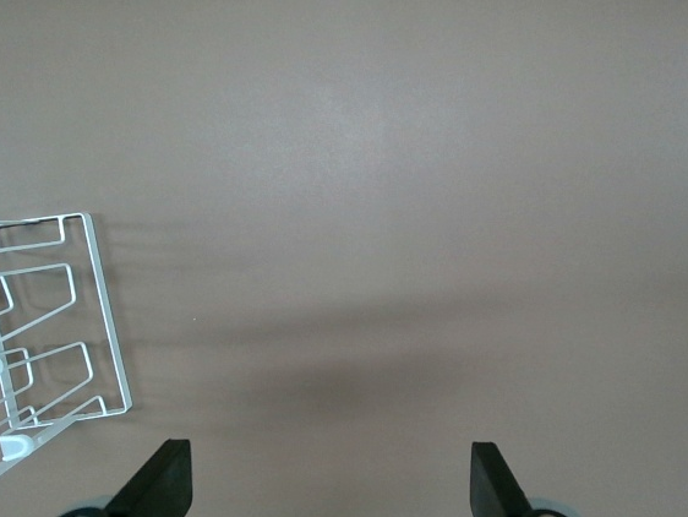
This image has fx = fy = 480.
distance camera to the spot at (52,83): 512 mm.
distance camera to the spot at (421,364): 531 mm.
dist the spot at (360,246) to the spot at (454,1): 273 mm.
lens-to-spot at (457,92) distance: 500 mm.
